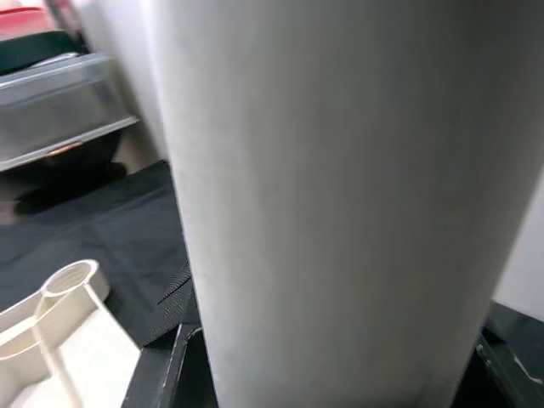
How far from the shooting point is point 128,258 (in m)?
0.438

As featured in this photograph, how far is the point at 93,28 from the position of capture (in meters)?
0.756

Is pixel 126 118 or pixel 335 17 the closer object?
pixel 335 17

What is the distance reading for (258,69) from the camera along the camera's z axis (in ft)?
0.121

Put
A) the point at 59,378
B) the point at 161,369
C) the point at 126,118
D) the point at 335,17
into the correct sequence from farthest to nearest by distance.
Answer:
the point at 126,118
the point at 59,378
the point at 161,369
the point at 335,17

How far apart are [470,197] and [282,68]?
27 millimetres

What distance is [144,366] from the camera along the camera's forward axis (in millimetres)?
60

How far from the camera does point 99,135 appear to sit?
72.6cm

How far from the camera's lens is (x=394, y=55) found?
3.5cm

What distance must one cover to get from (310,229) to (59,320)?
360mm

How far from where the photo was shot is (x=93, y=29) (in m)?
0.756

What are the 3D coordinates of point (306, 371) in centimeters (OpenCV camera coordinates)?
(0.5, 2.7, 5.4)

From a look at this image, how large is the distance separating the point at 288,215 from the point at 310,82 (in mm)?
16

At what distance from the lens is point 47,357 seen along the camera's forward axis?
0.289 metres

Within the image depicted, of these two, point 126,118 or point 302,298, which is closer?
point 302,298

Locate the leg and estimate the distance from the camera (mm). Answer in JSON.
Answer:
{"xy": [340, 213], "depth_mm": 42}

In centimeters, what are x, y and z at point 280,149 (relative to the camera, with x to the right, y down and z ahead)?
(0.1, -0.6, 4.0)

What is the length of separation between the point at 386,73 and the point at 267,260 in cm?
2.7
